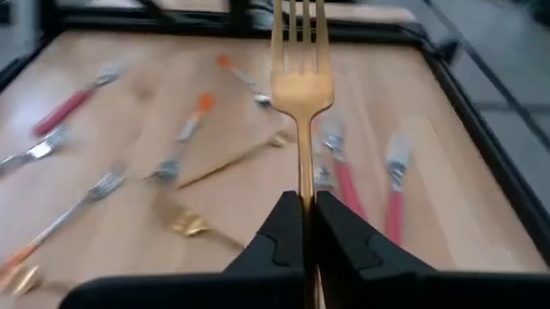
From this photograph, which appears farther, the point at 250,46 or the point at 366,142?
the point at 250,46

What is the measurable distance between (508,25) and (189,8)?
3.34 meters

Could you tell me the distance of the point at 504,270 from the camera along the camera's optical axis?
1.081 feet

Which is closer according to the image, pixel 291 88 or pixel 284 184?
pixel 291 88

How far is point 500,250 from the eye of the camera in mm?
345

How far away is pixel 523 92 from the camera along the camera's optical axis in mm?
2176

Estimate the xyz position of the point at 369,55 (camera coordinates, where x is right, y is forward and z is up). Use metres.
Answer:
(0.188, 0.641, 0.196)

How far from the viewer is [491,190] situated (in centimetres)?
40.5

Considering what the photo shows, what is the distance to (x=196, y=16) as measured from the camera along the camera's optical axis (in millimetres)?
685

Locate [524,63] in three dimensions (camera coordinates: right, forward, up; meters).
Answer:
(1.909, 2.458, 0.694)

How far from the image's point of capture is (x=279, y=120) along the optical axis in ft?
1.58

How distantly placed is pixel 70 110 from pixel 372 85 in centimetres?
49.0

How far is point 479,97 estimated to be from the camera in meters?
2.12

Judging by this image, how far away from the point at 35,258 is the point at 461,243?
0.45 m

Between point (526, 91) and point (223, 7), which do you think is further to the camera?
point (526, 91)

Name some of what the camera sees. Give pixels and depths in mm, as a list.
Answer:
- thin all-gold fork [299,52]: 122 mm

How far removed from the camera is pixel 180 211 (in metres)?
0.36

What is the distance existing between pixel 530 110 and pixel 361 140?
2192 mm
